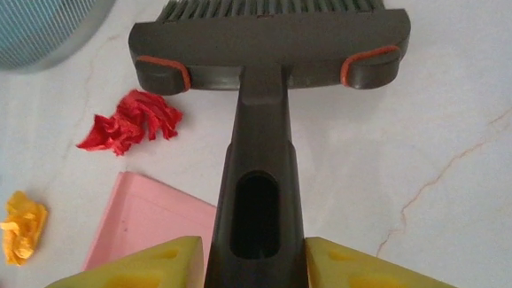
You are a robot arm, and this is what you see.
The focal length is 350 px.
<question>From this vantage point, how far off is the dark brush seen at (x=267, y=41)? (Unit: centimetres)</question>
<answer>16.4 cm</answer>
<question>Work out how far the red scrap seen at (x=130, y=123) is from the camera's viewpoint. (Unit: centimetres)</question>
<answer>24.8 cm</answer>
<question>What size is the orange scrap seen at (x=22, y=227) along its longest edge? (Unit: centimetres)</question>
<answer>5.8 cm</answer>
